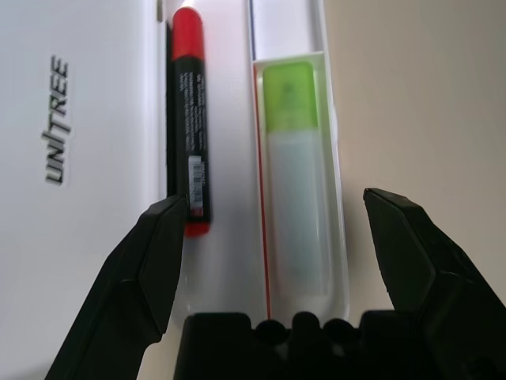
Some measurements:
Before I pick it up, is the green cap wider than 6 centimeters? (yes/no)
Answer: no
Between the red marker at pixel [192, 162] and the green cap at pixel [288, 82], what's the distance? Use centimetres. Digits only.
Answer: 6.2
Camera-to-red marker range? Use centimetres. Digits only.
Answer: 15.4
